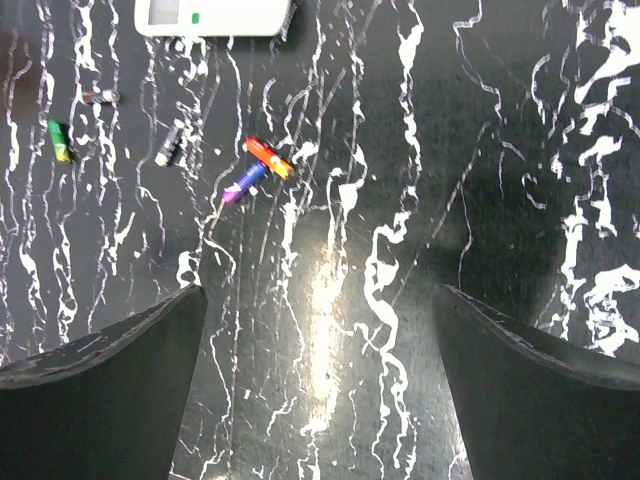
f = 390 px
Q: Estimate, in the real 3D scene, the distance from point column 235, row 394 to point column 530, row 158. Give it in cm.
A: 28.2 cm
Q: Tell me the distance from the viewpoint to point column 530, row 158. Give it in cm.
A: 24.2 cm
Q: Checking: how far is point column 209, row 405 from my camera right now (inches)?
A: 13.2 in
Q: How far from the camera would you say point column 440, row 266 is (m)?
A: 0.263 m
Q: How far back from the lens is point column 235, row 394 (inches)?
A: 12.8 in
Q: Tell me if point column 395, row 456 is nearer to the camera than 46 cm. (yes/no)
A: yes
